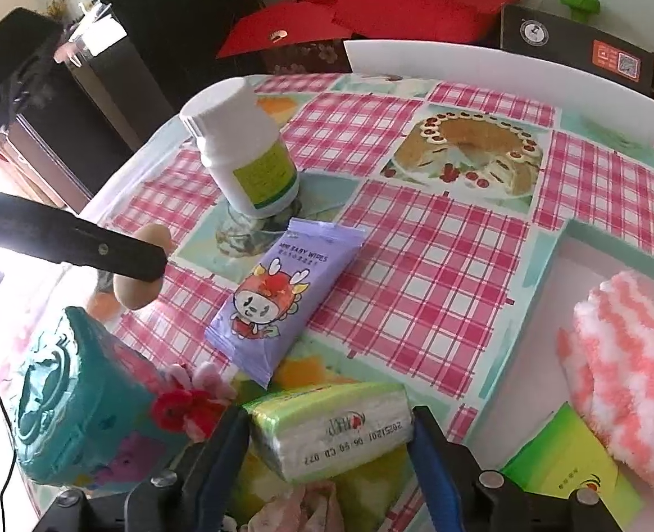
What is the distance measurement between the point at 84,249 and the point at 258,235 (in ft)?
0.450

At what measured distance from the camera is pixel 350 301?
19.5 cm

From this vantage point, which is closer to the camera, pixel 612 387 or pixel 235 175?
pixel 612 387

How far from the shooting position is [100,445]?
0.375 ft

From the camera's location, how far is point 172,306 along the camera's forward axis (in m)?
0.235

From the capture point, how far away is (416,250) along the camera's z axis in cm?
20.5

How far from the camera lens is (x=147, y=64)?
53.0 cm

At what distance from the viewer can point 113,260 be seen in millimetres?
144

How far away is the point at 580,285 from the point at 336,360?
0.144m

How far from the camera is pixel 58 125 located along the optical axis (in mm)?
488

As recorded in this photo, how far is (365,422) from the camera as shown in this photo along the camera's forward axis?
0.092 metres

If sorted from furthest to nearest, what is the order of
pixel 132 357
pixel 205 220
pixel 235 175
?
pixel 205 220, pixel 235 175, pixel 132 357

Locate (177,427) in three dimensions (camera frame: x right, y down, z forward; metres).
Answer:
(-0.075, 0.078, 0.146)

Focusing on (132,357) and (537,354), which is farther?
(132,357)

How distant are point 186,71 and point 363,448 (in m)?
0.749

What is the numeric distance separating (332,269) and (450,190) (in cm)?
10.4

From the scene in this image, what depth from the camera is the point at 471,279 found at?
0.182 m

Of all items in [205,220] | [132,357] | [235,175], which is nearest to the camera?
[132,357]

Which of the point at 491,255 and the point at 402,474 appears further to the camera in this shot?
the point at 491,255

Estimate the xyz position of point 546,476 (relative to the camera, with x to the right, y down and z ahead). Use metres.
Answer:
(0.084, 0.074, 0.091)

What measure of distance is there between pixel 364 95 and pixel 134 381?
33.1cm

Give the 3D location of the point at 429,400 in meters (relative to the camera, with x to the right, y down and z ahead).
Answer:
(0.049, 0.062, 0.149)

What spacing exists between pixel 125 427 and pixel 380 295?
150 millimetres
